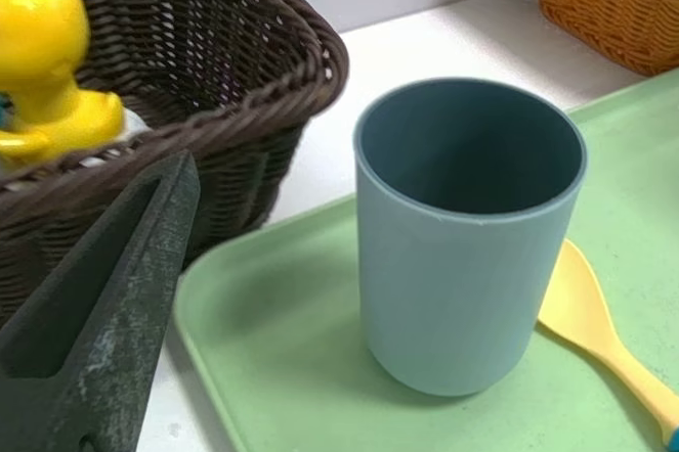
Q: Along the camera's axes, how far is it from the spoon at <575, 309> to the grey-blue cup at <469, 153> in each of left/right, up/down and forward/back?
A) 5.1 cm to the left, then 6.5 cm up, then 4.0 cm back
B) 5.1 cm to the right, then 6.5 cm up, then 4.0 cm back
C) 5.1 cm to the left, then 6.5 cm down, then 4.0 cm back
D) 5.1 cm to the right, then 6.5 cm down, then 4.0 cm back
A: A) 5.1 cm to the left, then 6.5 cm up, then 4.0 cm back
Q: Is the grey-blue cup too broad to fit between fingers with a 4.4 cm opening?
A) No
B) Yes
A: B) Yes
